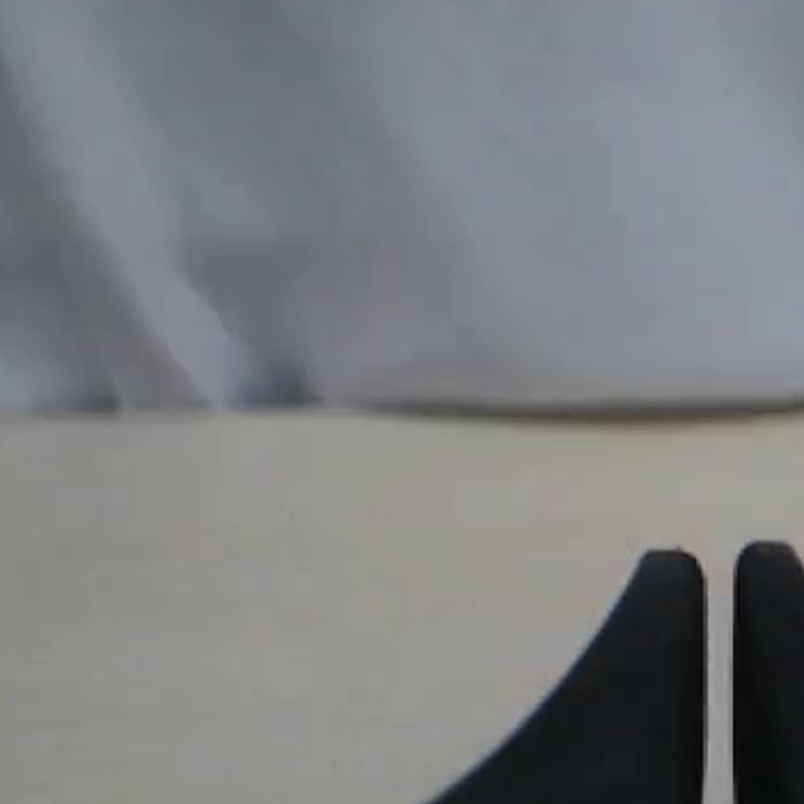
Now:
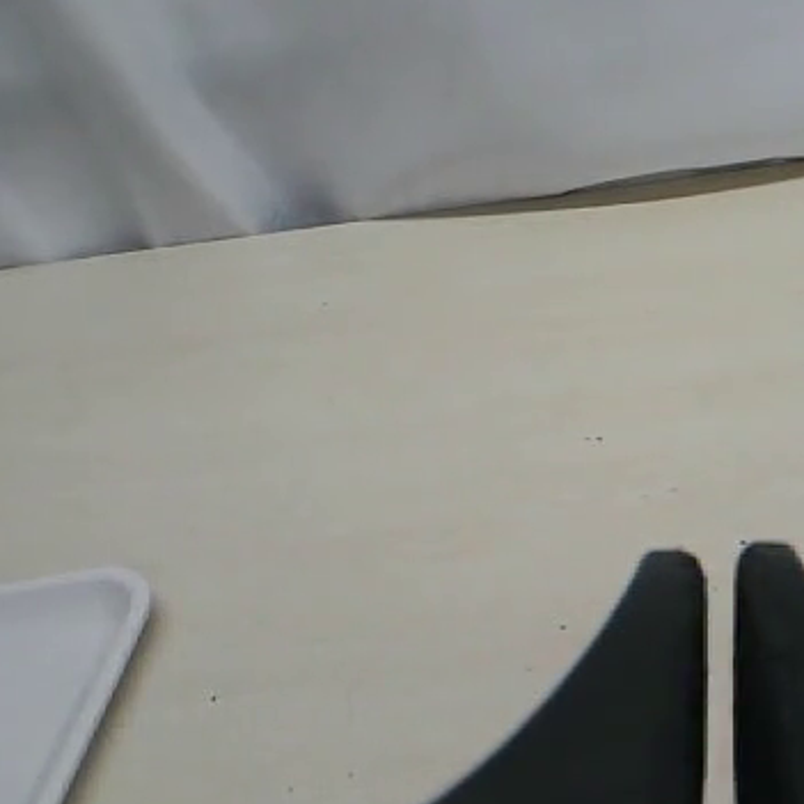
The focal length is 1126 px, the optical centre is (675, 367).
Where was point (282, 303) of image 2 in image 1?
[250, 500]
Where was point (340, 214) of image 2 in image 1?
[312, 401]
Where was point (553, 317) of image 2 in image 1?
[516, 557]
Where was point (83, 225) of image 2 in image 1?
[54, 383]
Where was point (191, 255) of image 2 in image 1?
[158, 423]
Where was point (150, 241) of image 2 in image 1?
[117, 407]
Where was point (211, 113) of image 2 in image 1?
[197, 300]
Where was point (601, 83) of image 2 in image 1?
[582, 320]
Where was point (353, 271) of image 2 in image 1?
[322, 469]
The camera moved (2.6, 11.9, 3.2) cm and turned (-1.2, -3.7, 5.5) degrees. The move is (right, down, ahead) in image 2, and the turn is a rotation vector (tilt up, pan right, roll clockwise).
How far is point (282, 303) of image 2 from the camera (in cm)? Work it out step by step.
Same point in image 1: (250, 500)
Lens distortion: small
With the camera's turn undone = (250, 500) rotated by (1.2, 3.7, -5.5) degrees = (345, 509)
Shift in y = 509 - 303 = 206 px
Pixels from centre = 509 - 367 = 142 px
Depth = (focal length * move down - pixels from centre * move ahead) / shift = (1126 * 11.9 - 142 * 3.2) / 206 = (13399.4 - 454.4) / 206 = 12945 / 206 = 62.8 cm
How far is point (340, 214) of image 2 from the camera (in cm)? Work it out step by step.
Same point in image 1: (312, 401)
Lens distortion: small
With the camera's turn undone = (312, 401) rotated by (1.2, 3.7, -5.5) degrees = (395, 408)
Shift in y = 408 - 214 = 194 px
Pixels from centre = 408 - 367 = 41 px
Depth = (focal length * move down - pixels from centre * move ahead) / shift = (1126 * 11.9 - 41 * 3.2) / 194 = (13399.4 - 131.2) / 194 = 13268.2 / 194 = 68.4 cm
